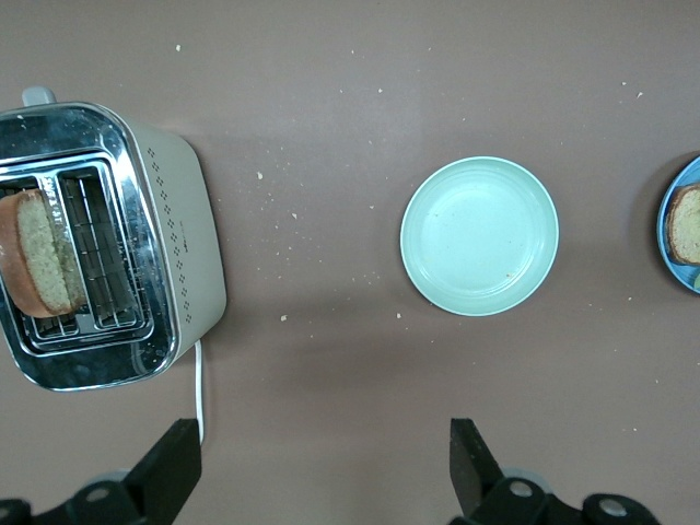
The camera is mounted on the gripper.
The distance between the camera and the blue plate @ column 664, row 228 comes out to 21 inches.
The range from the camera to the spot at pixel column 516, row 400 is 23 inches.
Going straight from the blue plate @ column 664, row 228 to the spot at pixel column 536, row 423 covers 12 inches.
